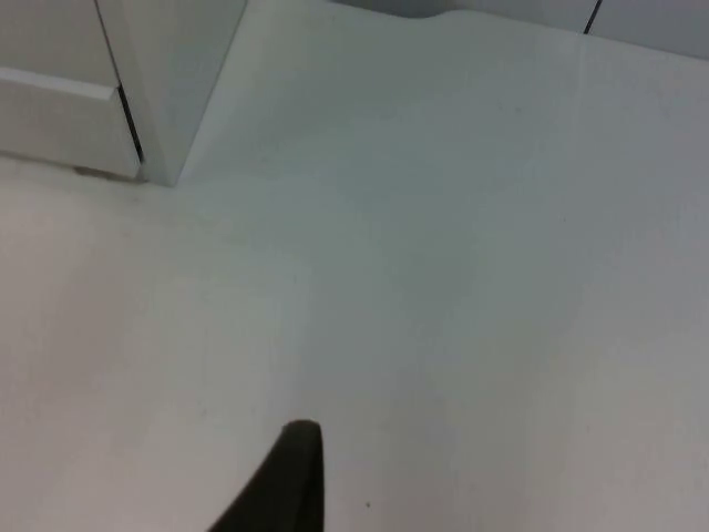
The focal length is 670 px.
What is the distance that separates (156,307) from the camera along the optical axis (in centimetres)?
44.6

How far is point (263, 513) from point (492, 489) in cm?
34.9

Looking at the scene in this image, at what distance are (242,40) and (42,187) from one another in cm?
21.0

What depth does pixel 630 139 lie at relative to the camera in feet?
1.82

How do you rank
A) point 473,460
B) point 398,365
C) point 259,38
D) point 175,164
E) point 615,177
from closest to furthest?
1. point 473,460
2. point 398,365
3. point 175,164
4. point 615,177
5. point 259,38

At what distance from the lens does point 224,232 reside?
1.574 feet

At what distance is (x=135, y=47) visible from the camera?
14.94 inches

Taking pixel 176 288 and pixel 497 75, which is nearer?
pixel 176 288

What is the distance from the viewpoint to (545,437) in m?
0.42

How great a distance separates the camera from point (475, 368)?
0.44 meters

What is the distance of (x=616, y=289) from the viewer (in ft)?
1.58

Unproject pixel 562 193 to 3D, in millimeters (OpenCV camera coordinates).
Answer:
(161, -71, 522)

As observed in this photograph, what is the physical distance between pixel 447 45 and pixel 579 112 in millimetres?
128

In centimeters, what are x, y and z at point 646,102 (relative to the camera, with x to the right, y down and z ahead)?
(24.9, -15.6, 57.9)

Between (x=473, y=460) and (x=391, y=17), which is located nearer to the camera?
(x=473, y=460)

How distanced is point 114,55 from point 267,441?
240 millimetres

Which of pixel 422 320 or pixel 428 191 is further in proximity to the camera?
pixel 428 191

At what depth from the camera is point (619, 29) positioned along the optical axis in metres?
0.61

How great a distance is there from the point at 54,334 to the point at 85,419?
0.06 metres

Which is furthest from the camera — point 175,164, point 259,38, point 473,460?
point 259,38

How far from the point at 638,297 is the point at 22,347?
412 mm

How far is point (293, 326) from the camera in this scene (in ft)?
1.47

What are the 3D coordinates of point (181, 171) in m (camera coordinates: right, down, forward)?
(-0.128, -0.085, 0.502)
